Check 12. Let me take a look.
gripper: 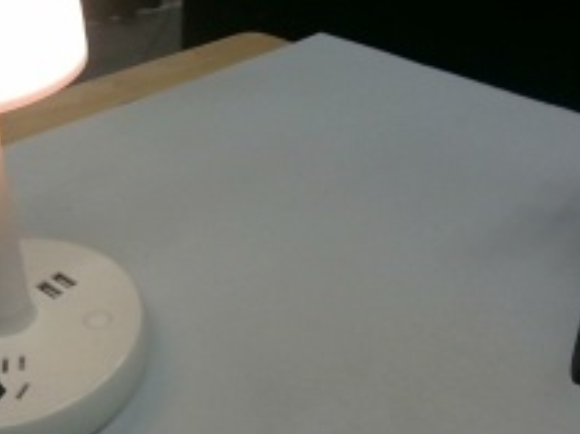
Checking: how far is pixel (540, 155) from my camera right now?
About 18.9 inches.
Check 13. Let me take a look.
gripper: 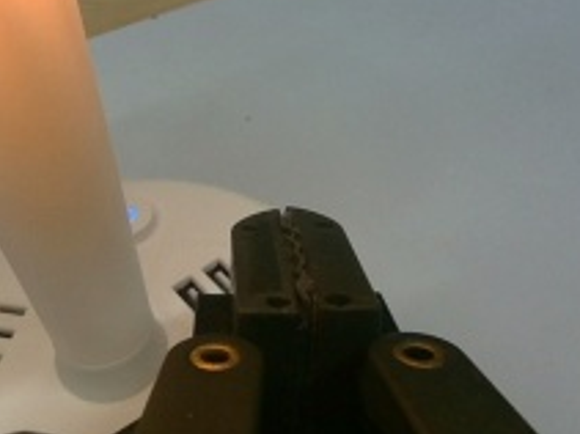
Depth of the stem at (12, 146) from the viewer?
About 2.9 inches.
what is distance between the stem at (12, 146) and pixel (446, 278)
About 5.4 inches.
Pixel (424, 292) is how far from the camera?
About 7.0 inches.
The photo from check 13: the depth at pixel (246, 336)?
About 3.0 inches.
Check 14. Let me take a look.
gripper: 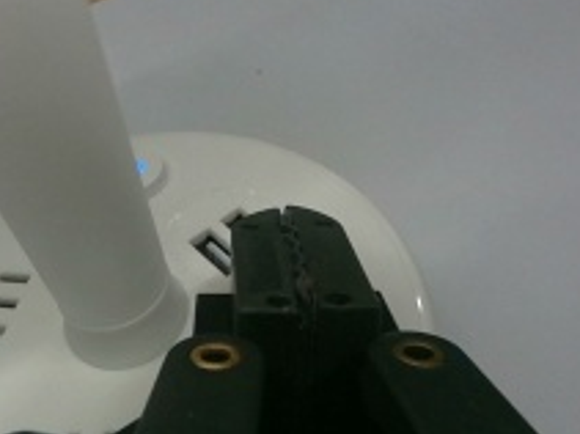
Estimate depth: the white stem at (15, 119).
About 2.7 inches.
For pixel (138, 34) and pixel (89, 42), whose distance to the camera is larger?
Pixel (138, 34).
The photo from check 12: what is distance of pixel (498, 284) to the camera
About 13.7 inches.
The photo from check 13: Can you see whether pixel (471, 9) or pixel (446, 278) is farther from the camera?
Pixel (471, 9).
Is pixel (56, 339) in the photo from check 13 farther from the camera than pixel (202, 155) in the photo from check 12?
Nope.
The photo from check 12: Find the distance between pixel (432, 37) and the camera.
About 37.1 inches.
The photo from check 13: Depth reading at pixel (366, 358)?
About 2.9 inches.
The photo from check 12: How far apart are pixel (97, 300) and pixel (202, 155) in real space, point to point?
About 7.6 inches.
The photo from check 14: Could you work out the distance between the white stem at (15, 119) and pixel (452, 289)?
About 4.5 inches.
